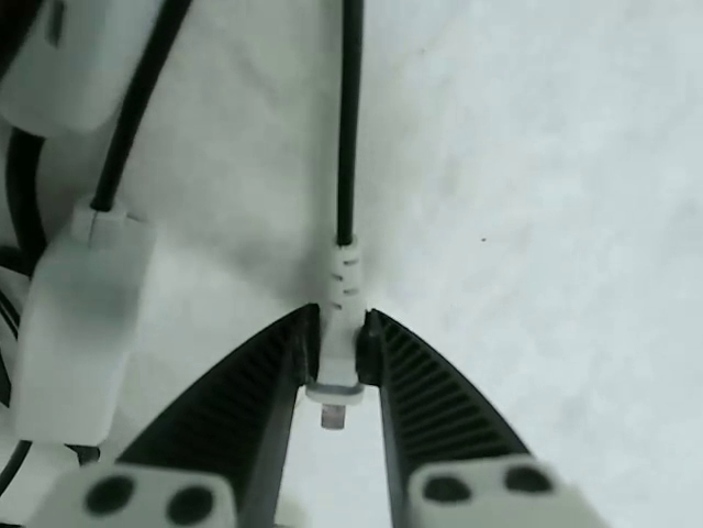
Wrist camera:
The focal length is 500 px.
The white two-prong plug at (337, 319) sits twelve centimetres from the camera.
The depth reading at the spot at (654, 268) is twelve centimetres.
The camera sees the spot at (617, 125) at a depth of ten centimetres.
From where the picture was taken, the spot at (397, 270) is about twelve centimetres away.
